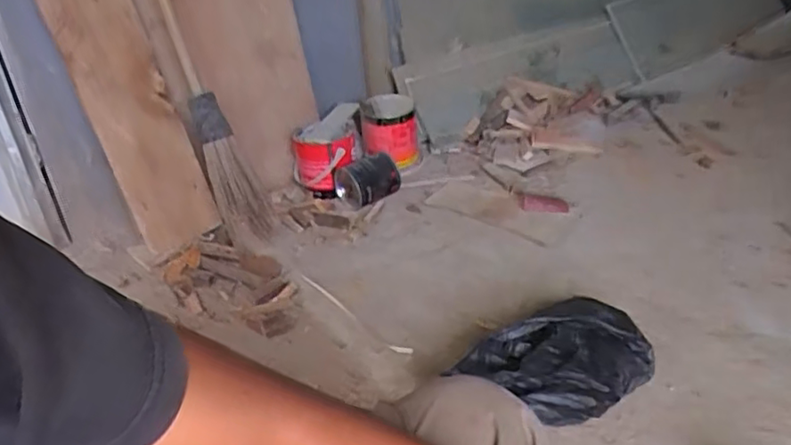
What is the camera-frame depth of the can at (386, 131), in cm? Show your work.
Opposite edges: (400, 94), (400, 169)
Actual size across the view ~ 20.1 cm
Apparent size = 169 - 94 = 75 px
Focal length ~ 640 px
Depth = focal length * actual size / apparent size = 640 * 20.1 / 75 = 171.5 cm
